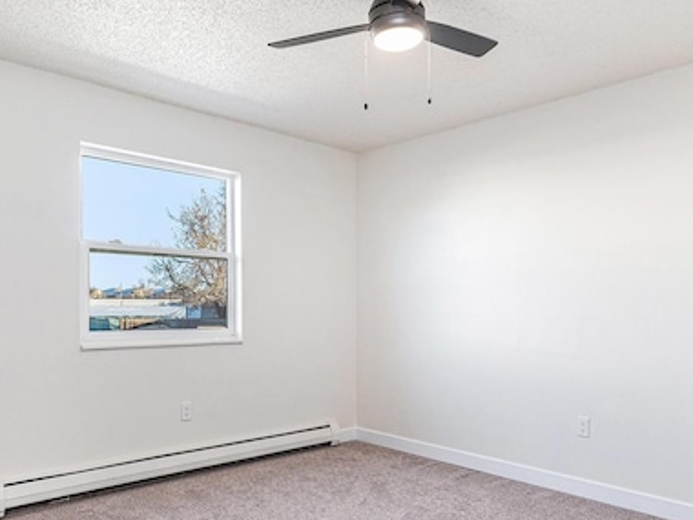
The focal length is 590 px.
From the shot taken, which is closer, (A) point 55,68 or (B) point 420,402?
(A) point 55,68

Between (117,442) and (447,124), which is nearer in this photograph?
(117,442)

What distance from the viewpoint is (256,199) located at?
4.46 metres

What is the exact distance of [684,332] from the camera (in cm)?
316

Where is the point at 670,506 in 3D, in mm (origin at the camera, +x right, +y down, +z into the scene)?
(1775, 1352, 3118)

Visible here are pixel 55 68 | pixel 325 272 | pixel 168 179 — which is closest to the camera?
pixel 55 68

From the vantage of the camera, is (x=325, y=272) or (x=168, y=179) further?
(x=325, y=272)

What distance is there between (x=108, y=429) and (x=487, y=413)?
98.4 inches

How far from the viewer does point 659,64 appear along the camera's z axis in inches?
128

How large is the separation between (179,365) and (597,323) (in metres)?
2.70

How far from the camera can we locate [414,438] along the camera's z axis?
4.51 metres

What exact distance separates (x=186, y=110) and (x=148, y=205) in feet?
2.29

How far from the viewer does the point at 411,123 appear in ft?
14.2

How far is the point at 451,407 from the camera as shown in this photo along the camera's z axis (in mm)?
4278

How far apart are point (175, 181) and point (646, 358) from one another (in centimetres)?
321

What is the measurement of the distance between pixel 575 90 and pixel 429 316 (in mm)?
1859

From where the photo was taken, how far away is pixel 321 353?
4.80 metres

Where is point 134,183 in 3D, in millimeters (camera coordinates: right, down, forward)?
(-1401, -496, 3939)

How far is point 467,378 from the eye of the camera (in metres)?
4.19

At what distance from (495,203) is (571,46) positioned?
4.20ft

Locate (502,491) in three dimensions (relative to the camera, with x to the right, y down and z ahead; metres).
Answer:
(0.97, 1.44, 3.55)

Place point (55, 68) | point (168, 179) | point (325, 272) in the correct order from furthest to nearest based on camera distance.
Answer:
1. point (325, 272)
2. point (168, 179)
3. point (55, 68)

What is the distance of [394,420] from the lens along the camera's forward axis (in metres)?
4.69
